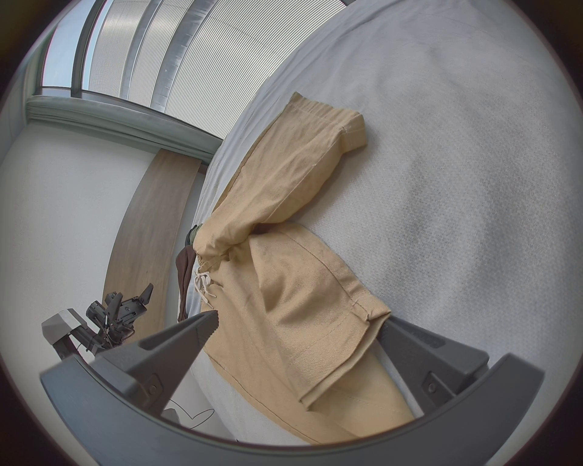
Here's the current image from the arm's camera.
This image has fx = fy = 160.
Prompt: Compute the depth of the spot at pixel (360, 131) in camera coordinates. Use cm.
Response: 10.5 cm from the camera.

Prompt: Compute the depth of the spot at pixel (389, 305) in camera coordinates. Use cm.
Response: 7.6 cm from the camera.

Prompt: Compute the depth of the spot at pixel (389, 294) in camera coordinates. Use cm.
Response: 7.8 cm from the camera.

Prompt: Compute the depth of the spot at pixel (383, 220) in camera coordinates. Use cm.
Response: 9.1 cm from the camera.

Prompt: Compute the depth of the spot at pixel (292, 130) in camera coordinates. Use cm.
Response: 20.9 cm from the camera.

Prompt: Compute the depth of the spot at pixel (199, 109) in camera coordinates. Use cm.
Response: 88.0 cm from the camera.

